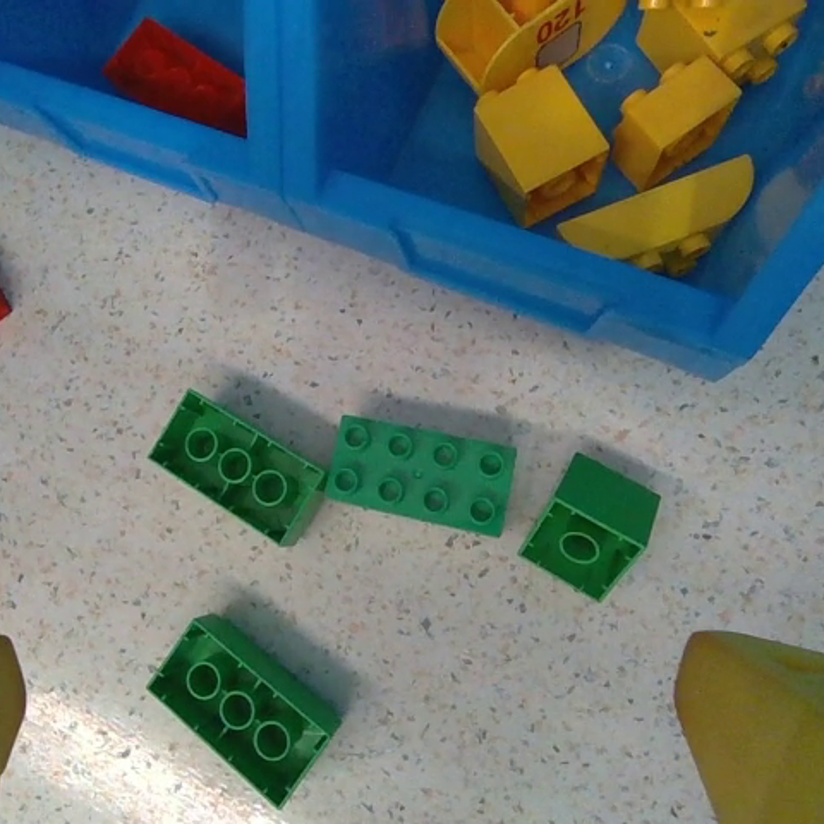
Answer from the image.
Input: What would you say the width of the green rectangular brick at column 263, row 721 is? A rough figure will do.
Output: I'd estimate 4 centimetres.
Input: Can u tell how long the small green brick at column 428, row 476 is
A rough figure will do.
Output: My estimate is 6 centimetres.
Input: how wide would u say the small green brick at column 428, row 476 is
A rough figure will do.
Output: That'd be about 3 centimetres.
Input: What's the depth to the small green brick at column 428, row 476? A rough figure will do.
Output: Somewhere near 24 centimetres.
